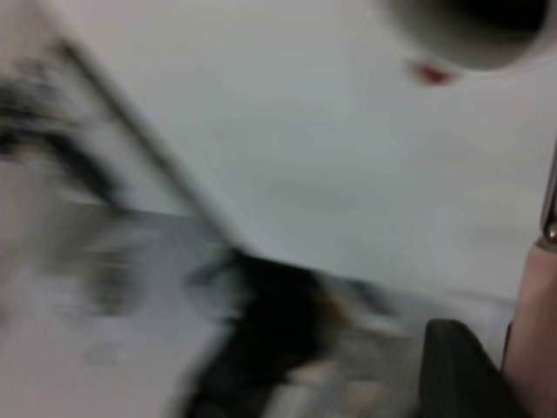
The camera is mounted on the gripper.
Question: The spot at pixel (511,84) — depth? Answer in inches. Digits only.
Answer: 12.2

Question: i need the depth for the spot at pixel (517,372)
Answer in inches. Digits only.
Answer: 4.7

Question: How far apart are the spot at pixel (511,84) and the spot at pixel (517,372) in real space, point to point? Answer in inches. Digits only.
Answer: 9.2

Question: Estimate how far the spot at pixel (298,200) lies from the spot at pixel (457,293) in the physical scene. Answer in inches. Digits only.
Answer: 8.1

